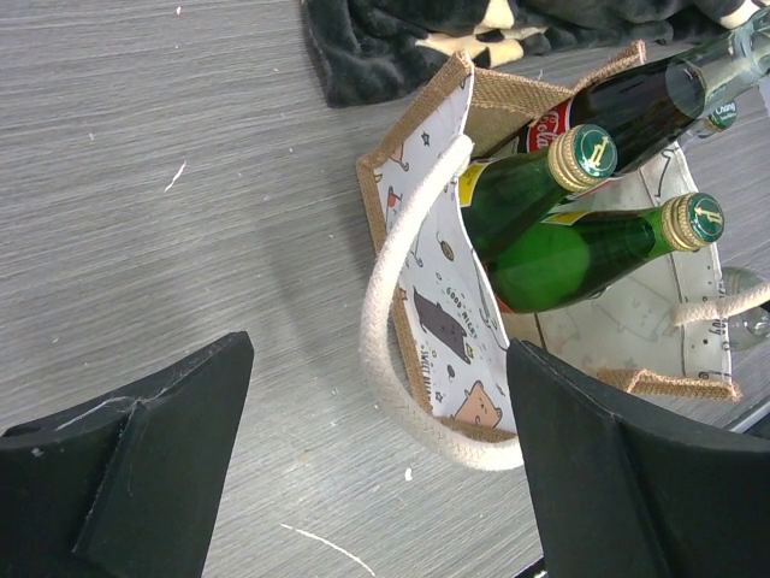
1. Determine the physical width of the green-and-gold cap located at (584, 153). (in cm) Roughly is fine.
3
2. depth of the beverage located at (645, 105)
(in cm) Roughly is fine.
23
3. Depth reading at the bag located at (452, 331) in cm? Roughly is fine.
30
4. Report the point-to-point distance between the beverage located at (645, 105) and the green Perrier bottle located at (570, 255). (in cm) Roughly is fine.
9
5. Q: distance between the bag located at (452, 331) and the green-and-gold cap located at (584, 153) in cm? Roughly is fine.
13
